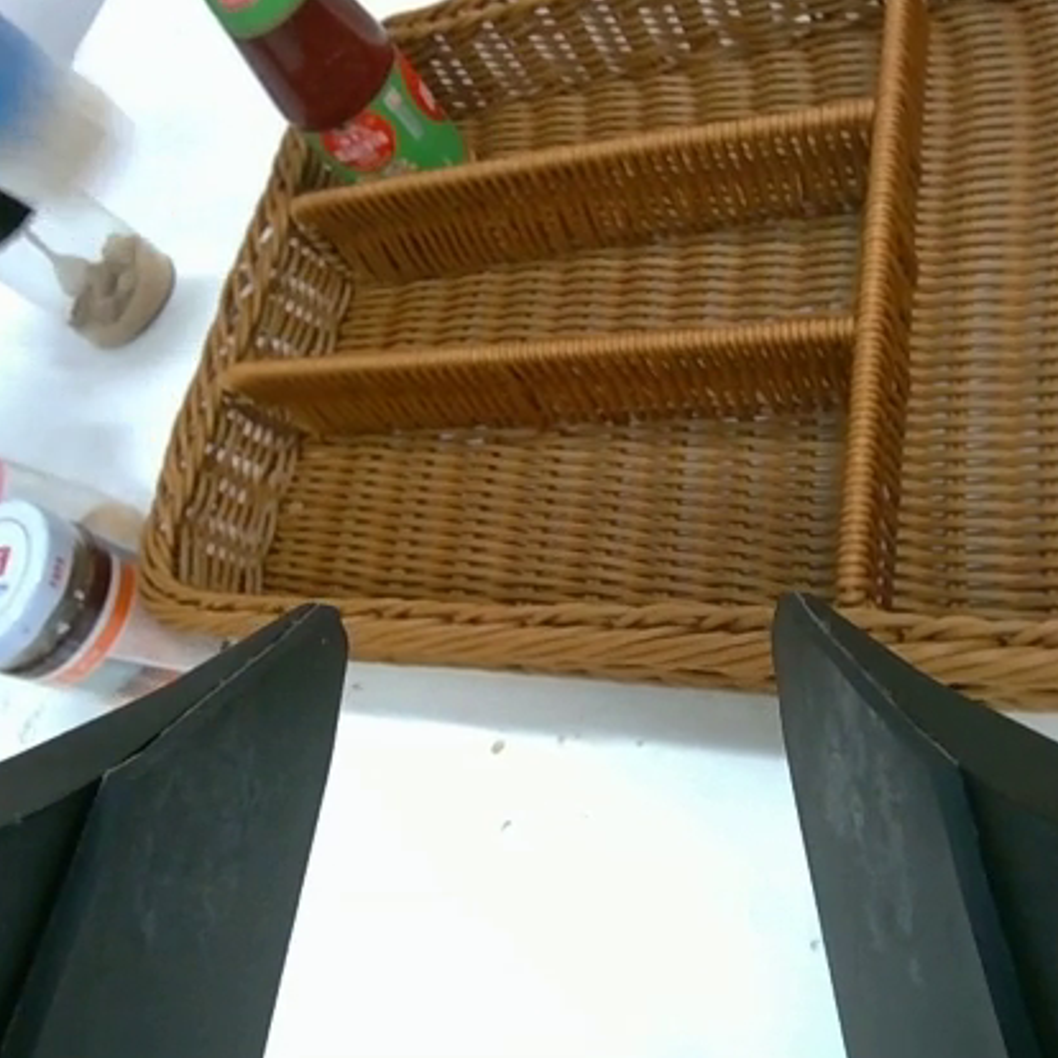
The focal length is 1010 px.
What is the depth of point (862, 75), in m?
0.396
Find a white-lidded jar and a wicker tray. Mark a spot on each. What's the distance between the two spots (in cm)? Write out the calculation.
White-lidded jar: pixel (37, 599), depth ≈ 34.9 cm
Wicker tray: pixel (980, 330), depth ≈ 33.0 cm
Gap in the image plane ≈ 33.5 cm
Depth gap = 34.9 - 33.0 = 1.9 cm
Distance = sqrt(gap in the image plane^2 + depth gap^2) = sqrt(33.5^2 + 1.9^2) = 33.6 cm
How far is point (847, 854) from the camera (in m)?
0.108
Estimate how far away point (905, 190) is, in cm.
32.7
